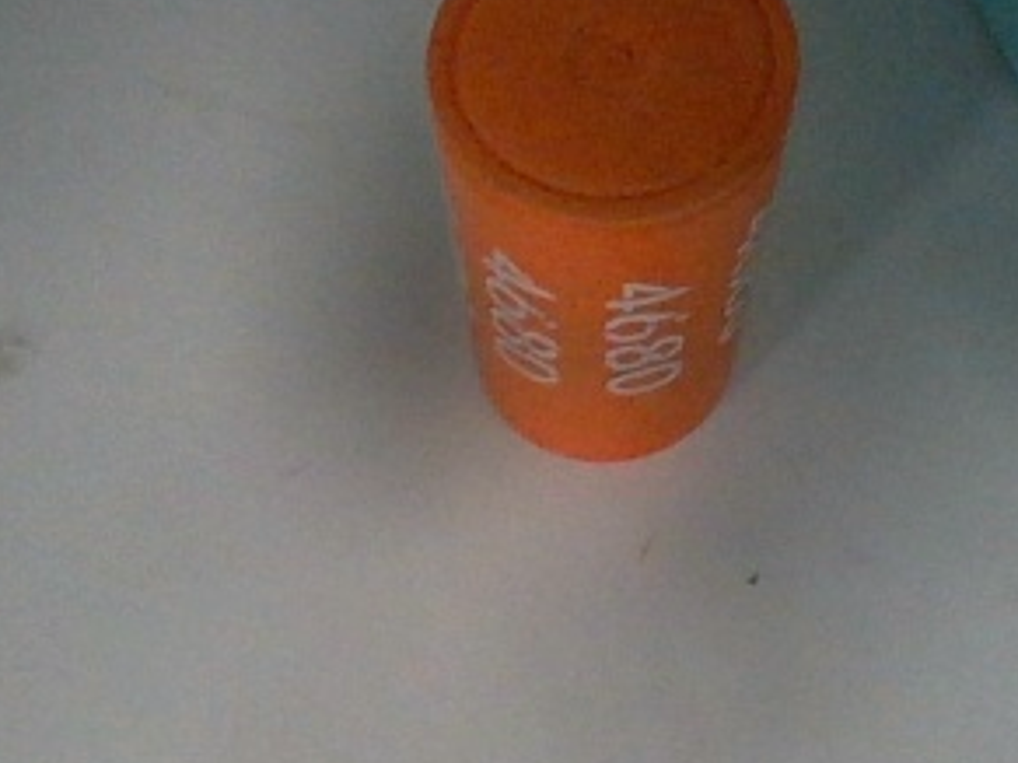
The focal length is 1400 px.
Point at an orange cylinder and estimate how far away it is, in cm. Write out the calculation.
Position in the image: (613, 50)
Edge pixels: (449, 185), (774, 185)
Apparent span = 774 - 449 = 325 px
Actual span: about 4.0 cm
Depth = focal length * actual span / apparent span = 1400 * 4.0 / 325 = 17.2 cm
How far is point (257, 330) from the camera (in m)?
0.248
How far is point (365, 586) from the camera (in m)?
0.236
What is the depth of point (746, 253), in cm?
18.7
